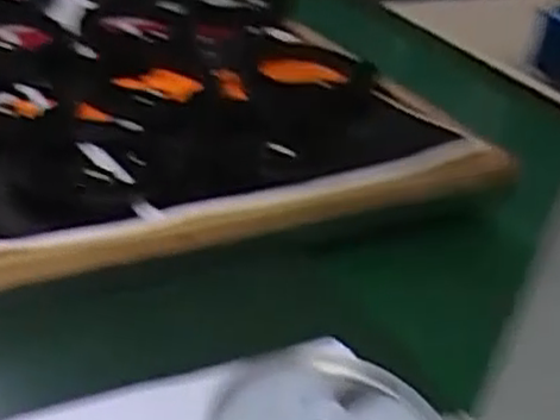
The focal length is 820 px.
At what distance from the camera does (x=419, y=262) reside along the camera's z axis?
687 mm

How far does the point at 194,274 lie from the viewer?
23.02 inches

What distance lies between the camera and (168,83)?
30.52 inches

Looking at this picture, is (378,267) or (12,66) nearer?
(378,267)

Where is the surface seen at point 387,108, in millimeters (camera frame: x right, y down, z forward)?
(91, -89, 756)

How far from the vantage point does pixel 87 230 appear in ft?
1.790

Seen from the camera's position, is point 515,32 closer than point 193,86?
No

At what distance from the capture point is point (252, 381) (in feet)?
1.668

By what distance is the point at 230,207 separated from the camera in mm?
603

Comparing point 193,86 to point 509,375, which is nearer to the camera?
point 509,375

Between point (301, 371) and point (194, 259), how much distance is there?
0.385ft

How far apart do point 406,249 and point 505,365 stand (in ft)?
0.768

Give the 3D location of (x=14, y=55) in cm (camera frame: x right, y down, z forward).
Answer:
(-25.3, -15.0, 76.4)

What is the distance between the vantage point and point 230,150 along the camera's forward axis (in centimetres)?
65.6

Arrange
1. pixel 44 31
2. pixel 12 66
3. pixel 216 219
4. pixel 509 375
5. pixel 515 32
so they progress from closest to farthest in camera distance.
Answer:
pixel 509 375
pixel 216 219
pixel 12 66
pixel 44 31
pixel 515 32

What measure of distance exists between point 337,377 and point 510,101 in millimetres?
499

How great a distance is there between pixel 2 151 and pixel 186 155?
5.87 inches

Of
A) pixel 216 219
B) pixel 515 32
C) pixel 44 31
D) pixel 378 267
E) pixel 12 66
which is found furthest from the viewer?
pixel 515 32

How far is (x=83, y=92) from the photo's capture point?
2.411ft

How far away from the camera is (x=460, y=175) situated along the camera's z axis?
696 mm

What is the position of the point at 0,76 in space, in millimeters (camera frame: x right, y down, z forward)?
(-255, -123, 726)

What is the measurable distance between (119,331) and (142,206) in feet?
0.293

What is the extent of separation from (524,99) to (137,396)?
59.2 centimetres
